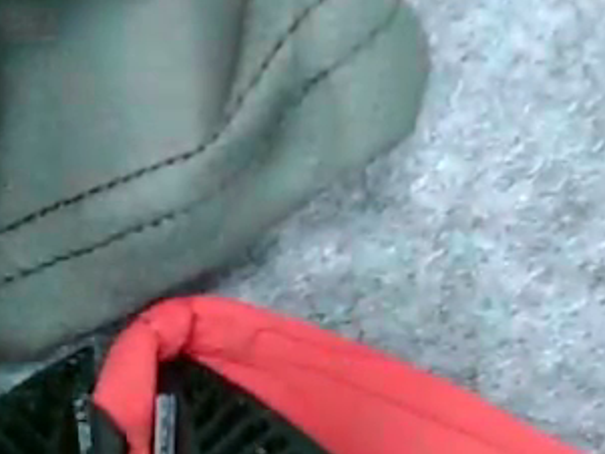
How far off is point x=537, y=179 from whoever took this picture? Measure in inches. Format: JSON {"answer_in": 4.8}
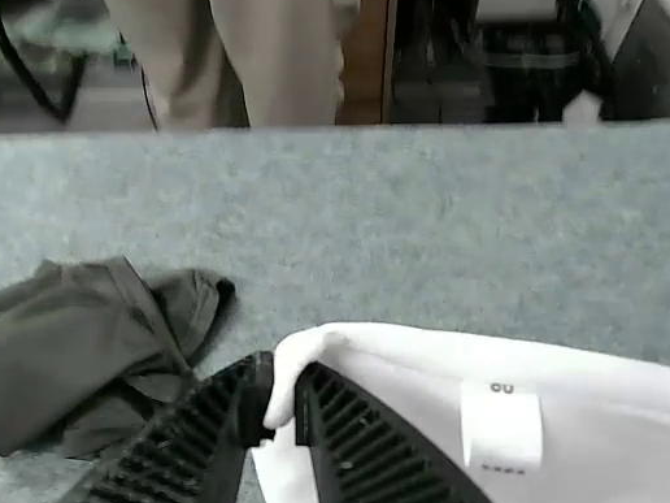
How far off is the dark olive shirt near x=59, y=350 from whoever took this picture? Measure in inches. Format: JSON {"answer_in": 14.6}
